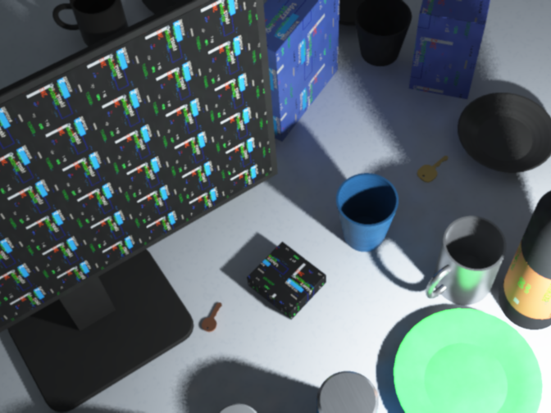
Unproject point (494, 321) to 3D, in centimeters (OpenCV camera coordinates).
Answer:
(29.5, 15.6, 112.5)

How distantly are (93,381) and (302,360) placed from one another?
0.279 metres

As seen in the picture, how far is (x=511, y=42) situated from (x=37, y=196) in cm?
86.9

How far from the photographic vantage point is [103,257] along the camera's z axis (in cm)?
103.8

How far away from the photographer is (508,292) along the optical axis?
3.641ft

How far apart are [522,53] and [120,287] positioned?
755 mm

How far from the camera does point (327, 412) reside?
985 millimetres

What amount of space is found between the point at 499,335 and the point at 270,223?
14.34 inches

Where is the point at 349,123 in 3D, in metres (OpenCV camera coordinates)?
(0.118, -0.132, 1.330)

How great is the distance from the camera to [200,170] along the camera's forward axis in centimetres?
101.5

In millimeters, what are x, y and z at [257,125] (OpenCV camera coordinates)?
(-21, -97, 1015)

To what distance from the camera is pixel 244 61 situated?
907 mm

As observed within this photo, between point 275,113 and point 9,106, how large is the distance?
55.5 centimetres

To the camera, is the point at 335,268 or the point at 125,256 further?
the point at 335,268

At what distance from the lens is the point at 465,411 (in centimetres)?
108.3

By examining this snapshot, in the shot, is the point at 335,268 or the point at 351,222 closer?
the point at 351,222

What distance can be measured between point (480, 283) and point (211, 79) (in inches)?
18.12

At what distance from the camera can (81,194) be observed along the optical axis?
36.17 inches

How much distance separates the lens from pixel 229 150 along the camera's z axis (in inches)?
40.16

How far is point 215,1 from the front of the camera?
81.1 centimetres
